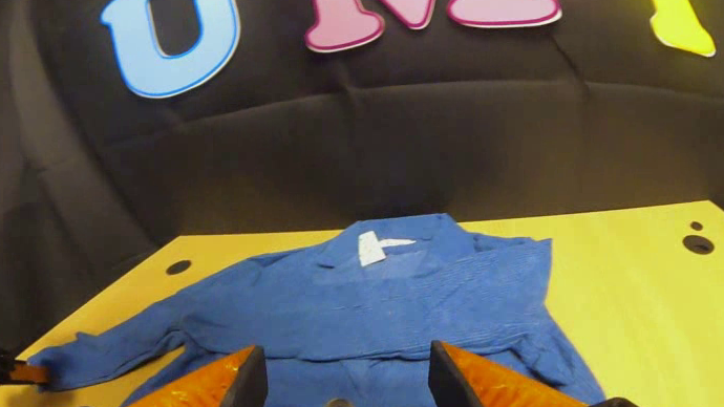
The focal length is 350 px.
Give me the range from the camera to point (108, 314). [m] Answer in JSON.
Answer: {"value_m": 0.415}
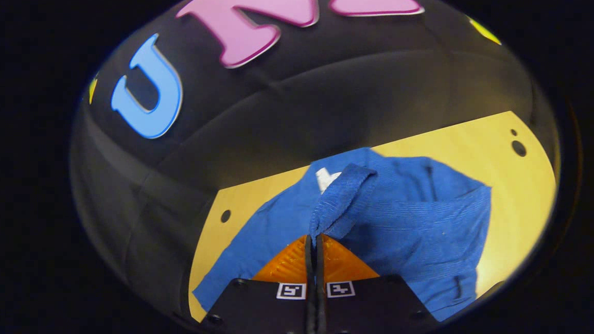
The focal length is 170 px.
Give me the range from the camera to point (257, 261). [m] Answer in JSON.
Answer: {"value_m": 0.308}
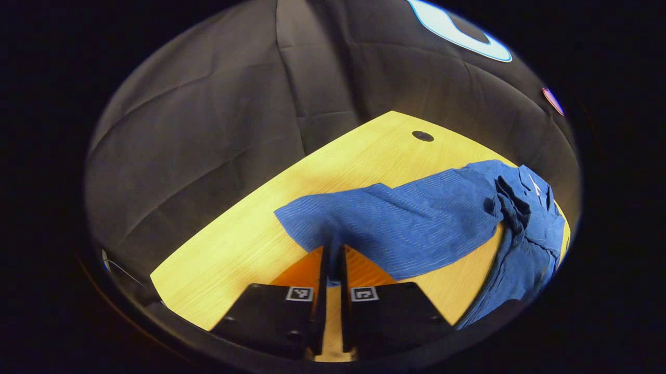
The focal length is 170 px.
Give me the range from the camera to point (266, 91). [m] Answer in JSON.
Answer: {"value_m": 0.421}
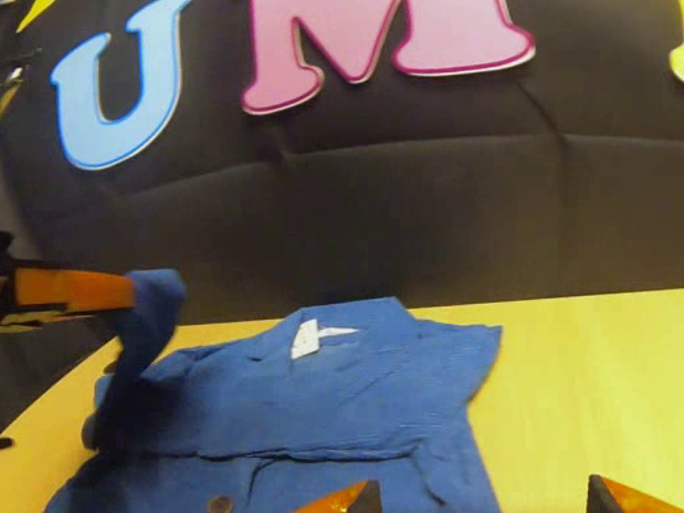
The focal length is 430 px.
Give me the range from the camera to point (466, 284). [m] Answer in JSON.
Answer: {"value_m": 0.528}
